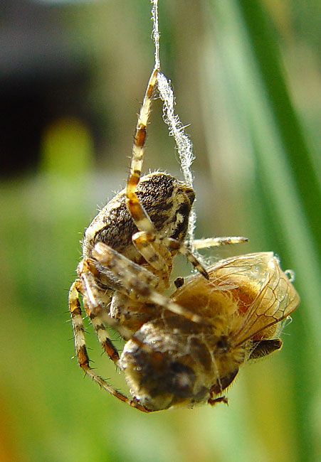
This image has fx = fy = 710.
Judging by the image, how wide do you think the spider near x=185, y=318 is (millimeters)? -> It measures about 14 millimeters.
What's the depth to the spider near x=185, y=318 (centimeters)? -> 4 centimeters.
